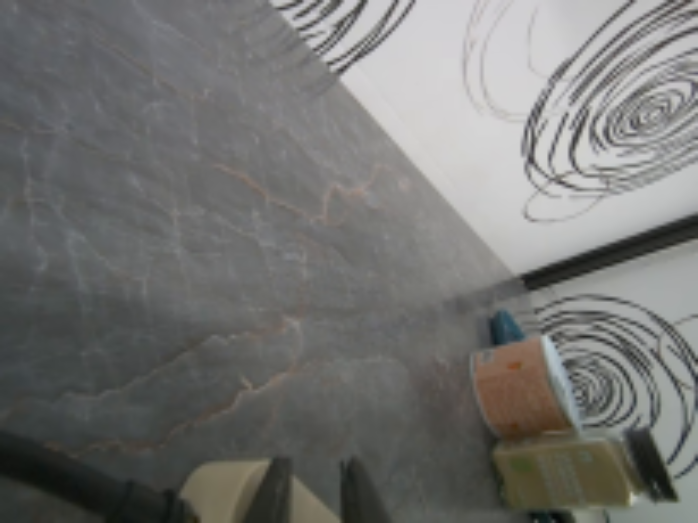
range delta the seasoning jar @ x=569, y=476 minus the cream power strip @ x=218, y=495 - 18.1 cm.
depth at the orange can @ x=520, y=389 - 30.7 cm.
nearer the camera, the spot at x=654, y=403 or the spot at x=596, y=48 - The spot at x=596, y=48.
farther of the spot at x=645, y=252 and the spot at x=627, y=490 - The spot at x=645, y=252.
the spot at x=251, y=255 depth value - 16.0 cm.
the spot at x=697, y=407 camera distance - 61.6 cm.
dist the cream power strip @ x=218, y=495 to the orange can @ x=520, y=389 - 27.9 cm.
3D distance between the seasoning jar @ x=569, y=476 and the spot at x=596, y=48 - 38.7 cm.
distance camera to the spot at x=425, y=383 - 25.6 cm.
